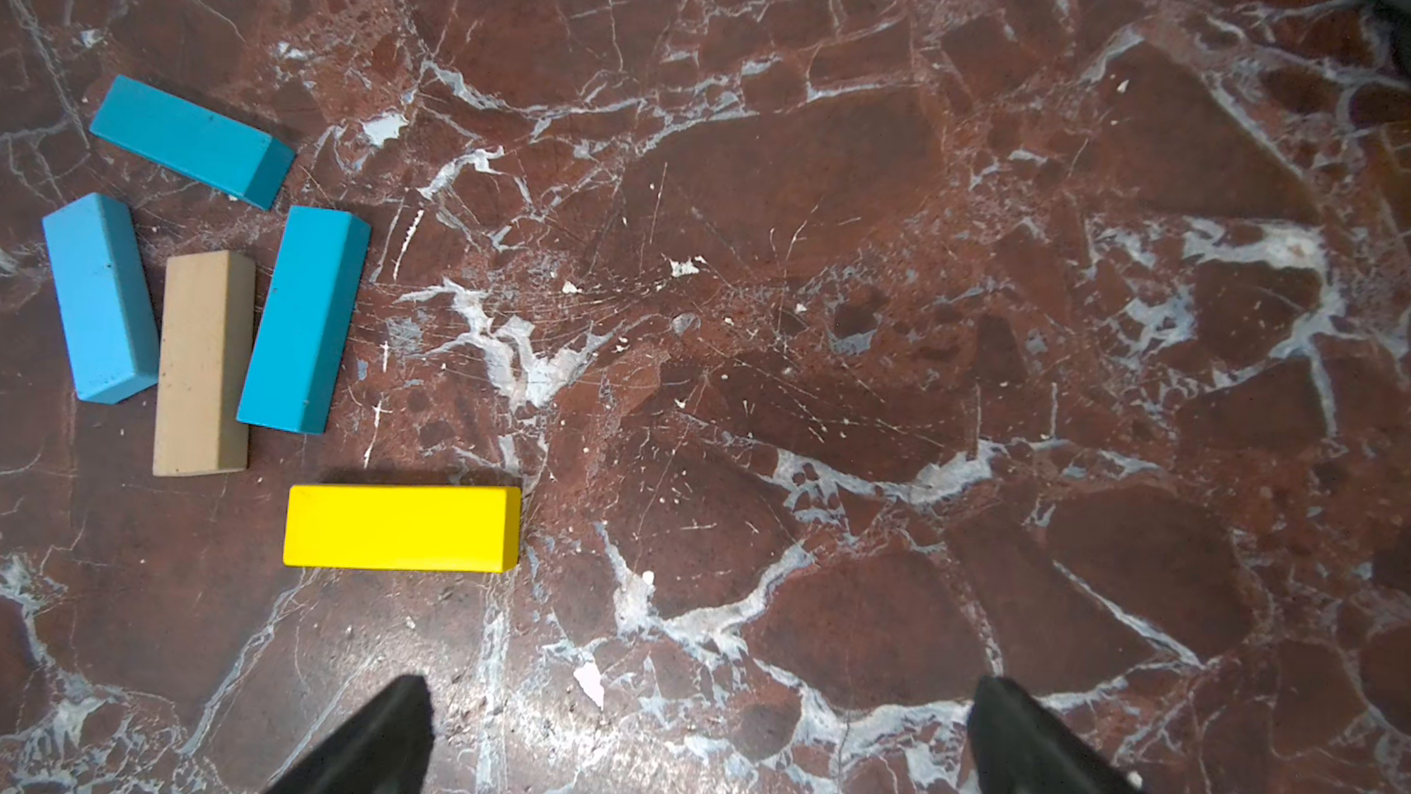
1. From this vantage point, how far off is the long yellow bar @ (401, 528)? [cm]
22.0cm
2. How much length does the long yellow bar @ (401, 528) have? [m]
0.096m
